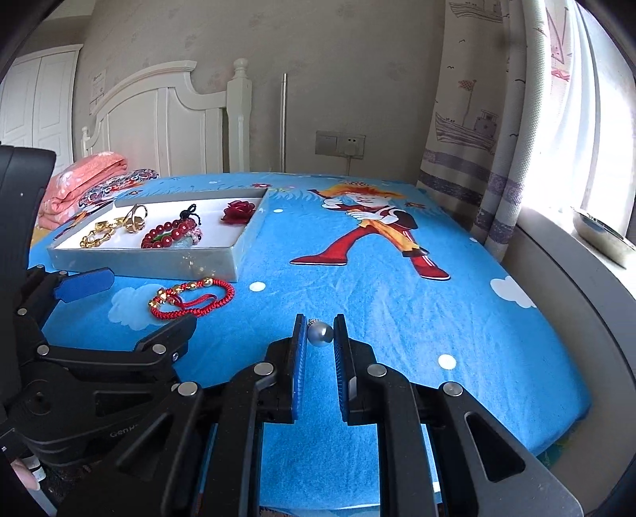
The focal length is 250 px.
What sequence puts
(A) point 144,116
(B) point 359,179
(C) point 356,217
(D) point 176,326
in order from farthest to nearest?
(A) point 144,116, (B) point 359,179, (C) point 356,217, (D) point 176,326

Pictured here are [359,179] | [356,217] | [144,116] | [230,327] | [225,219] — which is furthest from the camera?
[144,116]

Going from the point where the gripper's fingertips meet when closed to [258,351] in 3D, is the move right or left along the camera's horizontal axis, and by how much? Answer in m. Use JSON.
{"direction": "left", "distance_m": 0.038}

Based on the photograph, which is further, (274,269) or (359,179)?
(359,179)

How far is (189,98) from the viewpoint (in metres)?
0.76

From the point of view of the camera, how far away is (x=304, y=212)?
1.102 feet

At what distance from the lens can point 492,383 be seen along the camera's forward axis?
11.2 centimetres

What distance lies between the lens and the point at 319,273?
0.21 meters

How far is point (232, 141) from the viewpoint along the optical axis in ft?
2.66

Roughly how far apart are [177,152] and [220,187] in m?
0.72

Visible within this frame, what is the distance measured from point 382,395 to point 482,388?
0.324 feet

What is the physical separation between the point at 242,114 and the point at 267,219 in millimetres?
705

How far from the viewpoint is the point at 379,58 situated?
603 mm

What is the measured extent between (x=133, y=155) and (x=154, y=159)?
20.2 cm

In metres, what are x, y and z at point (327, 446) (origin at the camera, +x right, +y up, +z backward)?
(0.003, -0.085, -0.090)

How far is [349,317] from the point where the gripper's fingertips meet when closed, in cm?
4.2

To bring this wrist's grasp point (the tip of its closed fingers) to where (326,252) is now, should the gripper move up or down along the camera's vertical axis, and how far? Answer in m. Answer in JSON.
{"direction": "up", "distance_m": 0.047}

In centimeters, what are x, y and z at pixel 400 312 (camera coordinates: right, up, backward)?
(5.9, -3.6, -17.2)

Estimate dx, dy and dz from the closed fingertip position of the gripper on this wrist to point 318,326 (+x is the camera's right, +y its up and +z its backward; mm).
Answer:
(-2, 4, 6)

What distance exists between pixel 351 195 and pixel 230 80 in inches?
32.08

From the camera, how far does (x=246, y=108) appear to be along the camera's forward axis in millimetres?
767

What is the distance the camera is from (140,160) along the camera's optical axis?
37.93 inches

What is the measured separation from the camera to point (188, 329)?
0.13m

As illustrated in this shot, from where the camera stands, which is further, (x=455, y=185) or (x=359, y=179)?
(x=359, y=179)

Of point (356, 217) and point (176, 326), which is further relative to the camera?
point (356, 217)

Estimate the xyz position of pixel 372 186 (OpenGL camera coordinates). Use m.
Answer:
(0.113, 0.164, -0.504)

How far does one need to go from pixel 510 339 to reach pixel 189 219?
0.33m
